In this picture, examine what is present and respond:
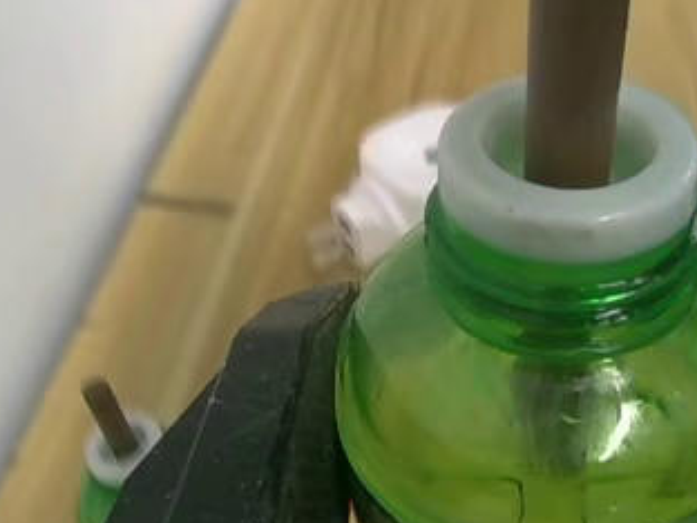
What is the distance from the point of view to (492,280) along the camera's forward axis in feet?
0.221

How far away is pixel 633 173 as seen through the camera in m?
0.068

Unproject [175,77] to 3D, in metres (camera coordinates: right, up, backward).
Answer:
(-0.090, 0.099, -0.483)

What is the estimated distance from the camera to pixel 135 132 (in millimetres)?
440

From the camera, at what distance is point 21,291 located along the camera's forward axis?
1.150 feet

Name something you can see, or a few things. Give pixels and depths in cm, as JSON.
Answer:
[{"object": "green liquid bottle", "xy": [541, 452], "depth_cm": 6.9}]

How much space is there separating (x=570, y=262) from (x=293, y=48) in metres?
0.455

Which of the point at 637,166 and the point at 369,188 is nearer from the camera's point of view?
the point at 637,166

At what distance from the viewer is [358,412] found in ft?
0.257

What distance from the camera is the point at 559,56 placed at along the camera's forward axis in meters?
0.062

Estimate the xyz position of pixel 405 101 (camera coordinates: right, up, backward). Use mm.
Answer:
(30, 82, -446)

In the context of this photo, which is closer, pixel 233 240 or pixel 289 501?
pixel 289 501

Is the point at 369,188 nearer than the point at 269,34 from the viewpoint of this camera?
Yes

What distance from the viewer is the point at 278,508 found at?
6.4cm

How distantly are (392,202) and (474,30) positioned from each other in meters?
0.184

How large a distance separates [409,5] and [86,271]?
247mm

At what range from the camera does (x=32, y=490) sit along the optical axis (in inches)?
12.34

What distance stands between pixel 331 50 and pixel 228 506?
1.475ft
